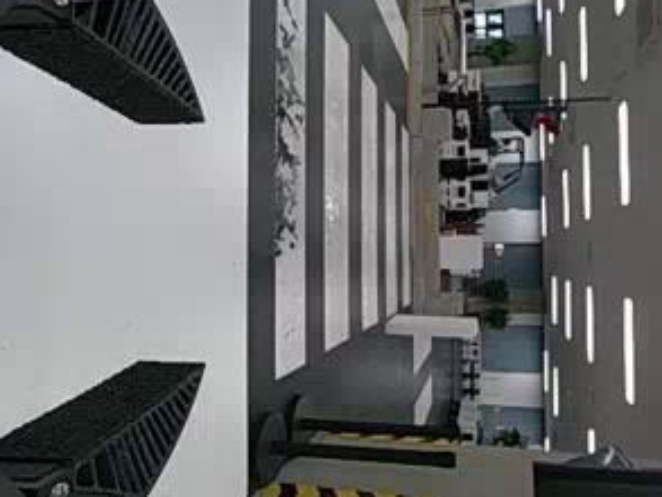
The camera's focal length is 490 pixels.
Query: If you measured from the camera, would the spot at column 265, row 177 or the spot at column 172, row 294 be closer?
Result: The spot at column 172, row 294
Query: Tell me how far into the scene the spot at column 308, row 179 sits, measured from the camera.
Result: Around 2.94 metres
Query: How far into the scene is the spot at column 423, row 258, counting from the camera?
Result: Around 7.12 metres
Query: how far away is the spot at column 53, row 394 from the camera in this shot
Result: Around 0.37 metres
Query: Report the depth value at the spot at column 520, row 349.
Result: Around 13.03 metres
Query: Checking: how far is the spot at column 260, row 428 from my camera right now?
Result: Around 2.33 metres
